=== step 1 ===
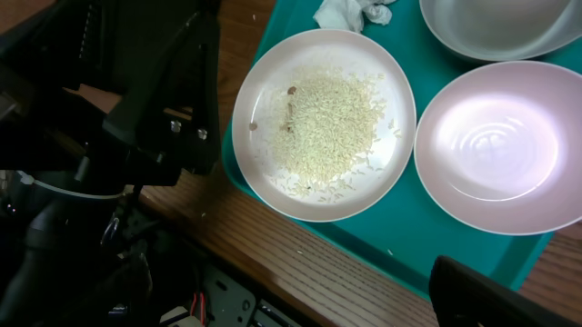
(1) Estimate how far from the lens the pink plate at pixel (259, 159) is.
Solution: 32.8 centimetres
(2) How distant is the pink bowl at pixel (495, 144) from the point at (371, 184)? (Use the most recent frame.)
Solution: 10.5 centimetres
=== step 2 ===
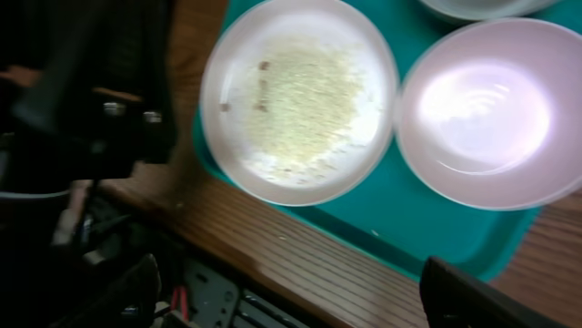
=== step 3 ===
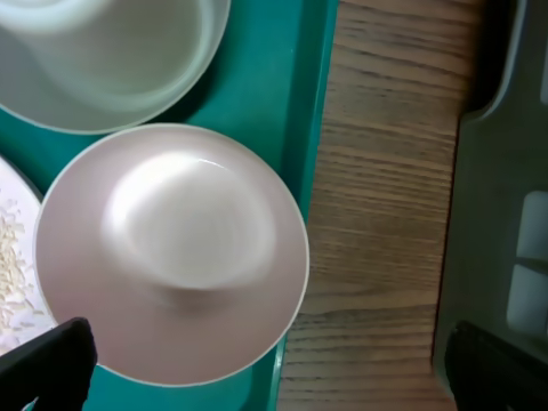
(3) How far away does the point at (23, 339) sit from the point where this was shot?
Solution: 21.0 centimetres
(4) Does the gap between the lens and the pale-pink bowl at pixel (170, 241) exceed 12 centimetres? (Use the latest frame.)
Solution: yes
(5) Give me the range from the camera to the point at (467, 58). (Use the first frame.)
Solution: 21.5 centimetres
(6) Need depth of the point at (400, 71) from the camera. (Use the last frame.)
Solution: 19.9 centimetres
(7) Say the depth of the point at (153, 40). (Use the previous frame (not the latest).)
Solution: 13.7 centimetres
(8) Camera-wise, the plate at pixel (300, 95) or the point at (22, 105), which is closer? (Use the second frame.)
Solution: the point at (22, 105)
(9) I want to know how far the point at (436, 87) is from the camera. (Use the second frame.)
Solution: 23.1 centimetres
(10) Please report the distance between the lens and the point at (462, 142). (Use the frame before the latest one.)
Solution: 23.2 centimetres
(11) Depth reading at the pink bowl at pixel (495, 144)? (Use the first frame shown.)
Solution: 24.1 centimetres
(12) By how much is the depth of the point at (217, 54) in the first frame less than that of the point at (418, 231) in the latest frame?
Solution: 4.6 centimetres
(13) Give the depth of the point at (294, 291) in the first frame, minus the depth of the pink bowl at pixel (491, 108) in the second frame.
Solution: 9.5 centimetres
